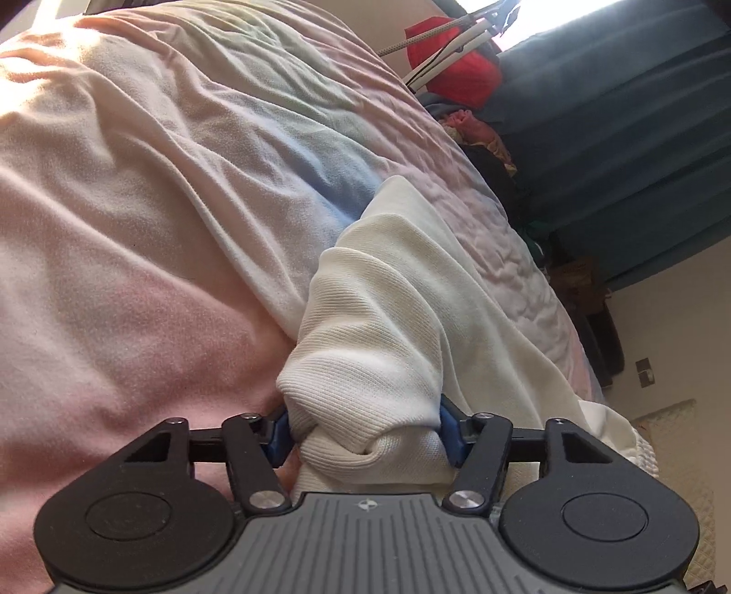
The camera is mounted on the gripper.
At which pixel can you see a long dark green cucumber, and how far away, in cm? I'd need a view that shows the long dark green cucumber, and this one doesn't.
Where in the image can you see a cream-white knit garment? [388, 293]
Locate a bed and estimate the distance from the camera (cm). [137, 229], 12 cm
